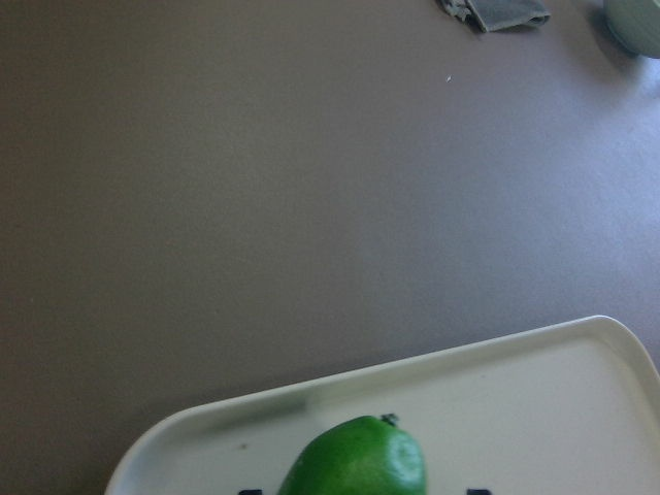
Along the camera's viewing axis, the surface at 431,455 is 219mm out.
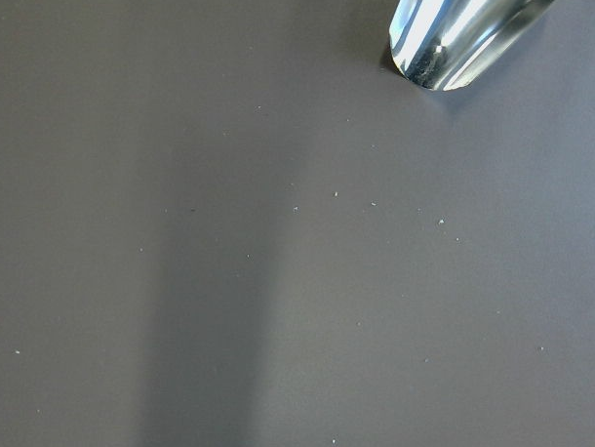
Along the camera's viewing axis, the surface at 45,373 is 365mm out.
